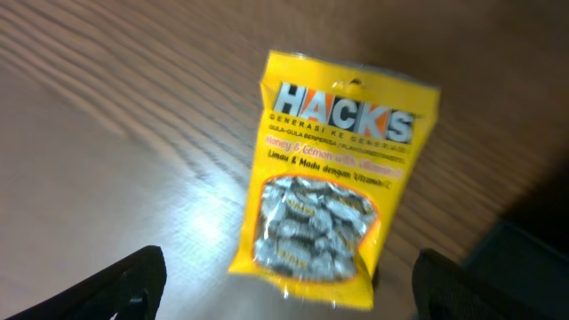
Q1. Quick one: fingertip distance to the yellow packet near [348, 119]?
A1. The fingertips are 103 millimeters from the yellow packet near [348, 119].

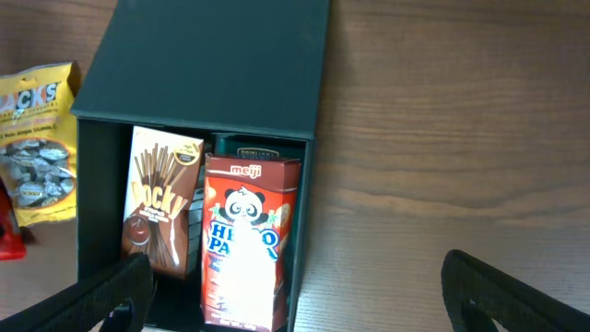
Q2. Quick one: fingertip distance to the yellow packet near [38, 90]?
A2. The fingertips are 365 millimeters from the yellow packet near [38, 90].

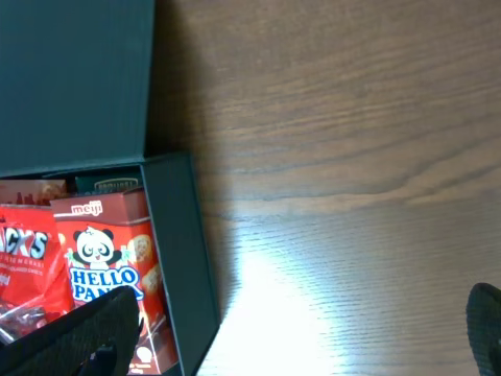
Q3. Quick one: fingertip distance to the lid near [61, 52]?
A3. The fingertips are 283 millimeters from the lid near [61, 52].

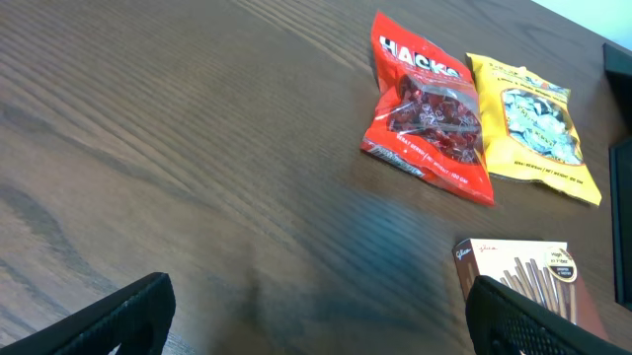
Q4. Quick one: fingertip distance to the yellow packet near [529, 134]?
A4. The fingertips are 257 millimeters from the yellow packet near [529, 134].

